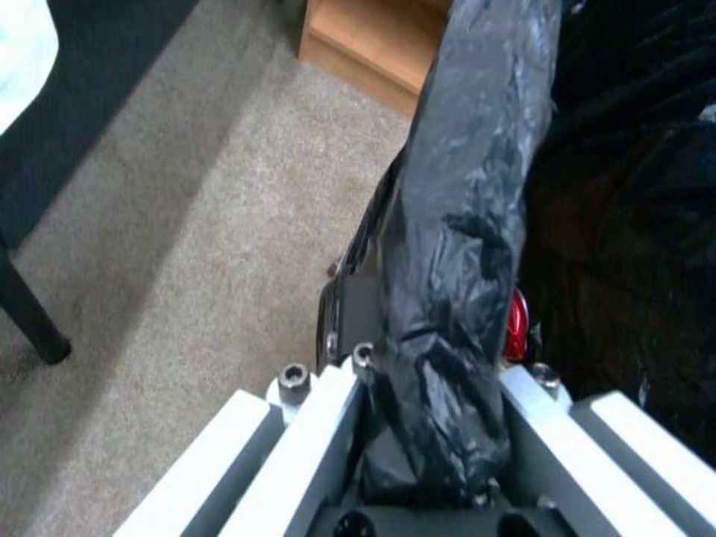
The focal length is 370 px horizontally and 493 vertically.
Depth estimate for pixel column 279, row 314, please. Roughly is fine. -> 0.55 metres
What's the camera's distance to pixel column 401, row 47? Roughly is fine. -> 0.82 metres
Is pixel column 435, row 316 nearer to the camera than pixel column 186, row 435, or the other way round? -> Pixel column 435, row 316
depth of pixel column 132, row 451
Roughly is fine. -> 0.42 metres
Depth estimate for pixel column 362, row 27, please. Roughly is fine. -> 0.80 metres
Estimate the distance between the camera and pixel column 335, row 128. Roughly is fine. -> 0.74 metres
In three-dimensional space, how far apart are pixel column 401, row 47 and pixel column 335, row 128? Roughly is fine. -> 0.23 metres
